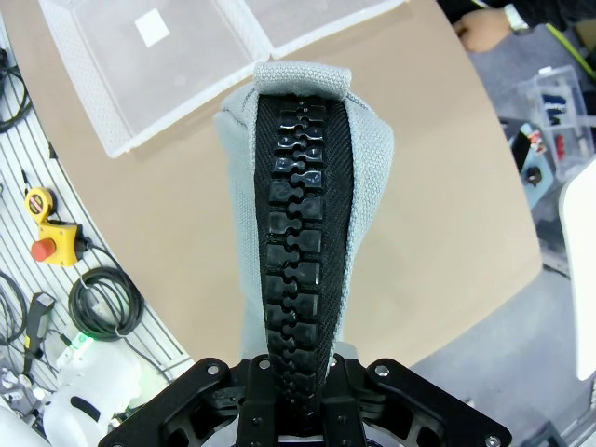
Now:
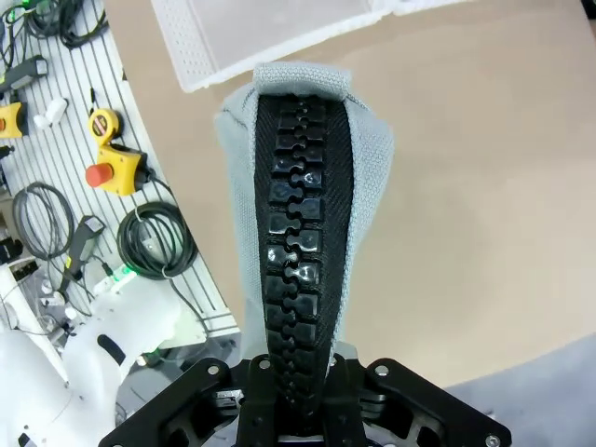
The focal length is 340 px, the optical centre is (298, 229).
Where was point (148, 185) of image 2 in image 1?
[87, 253]
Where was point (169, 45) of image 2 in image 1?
[92, 119]
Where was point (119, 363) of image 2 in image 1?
[96, 420]
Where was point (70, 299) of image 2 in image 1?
[35, 379]
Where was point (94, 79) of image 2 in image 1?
[23, 161]
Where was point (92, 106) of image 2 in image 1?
[26, 187]
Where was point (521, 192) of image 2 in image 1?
[413, 182]
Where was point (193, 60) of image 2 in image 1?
[113, 129]
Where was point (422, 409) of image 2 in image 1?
on the gripper
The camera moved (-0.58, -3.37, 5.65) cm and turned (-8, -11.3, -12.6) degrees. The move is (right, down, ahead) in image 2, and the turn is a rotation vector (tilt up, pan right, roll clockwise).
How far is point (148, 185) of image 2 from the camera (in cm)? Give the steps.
Match in image 1: (87, 253)
Lens distortion: too large to triangulate
Depth by eye ~ 57.0 cm
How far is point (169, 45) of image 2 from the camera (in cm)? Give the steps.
Match in image 1: (92, 119)
Lens distortion: too large to triangulate
Depth by eye ~ 28.2 cm
